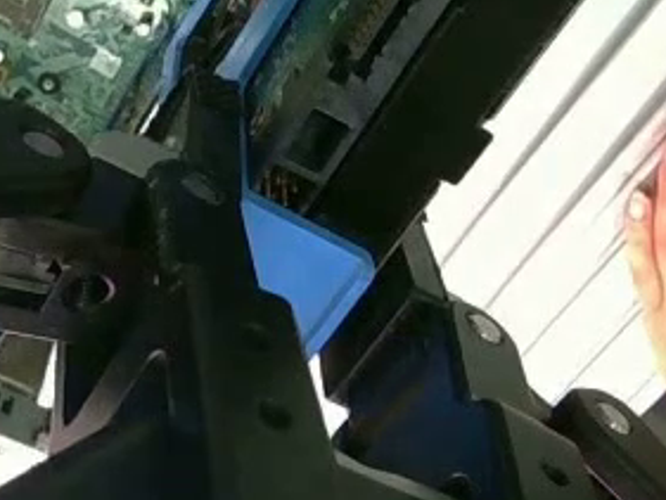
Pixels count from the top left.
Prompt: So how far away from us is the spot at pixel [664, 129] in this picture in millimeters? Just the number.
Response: 515

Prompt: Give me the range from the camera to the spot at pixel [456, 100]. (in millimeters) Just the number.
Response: 125

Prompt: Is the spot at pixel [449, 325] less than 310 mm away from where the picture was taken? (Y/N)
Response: Y

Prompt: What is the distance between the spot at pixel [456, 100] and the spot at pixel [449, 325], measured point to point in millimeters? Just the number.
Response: 29

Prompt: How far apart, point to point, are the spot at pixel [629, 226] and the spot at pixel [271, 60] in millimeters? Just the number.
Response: 417

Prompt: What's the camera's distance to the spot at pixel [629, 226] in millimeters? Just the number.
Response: 529

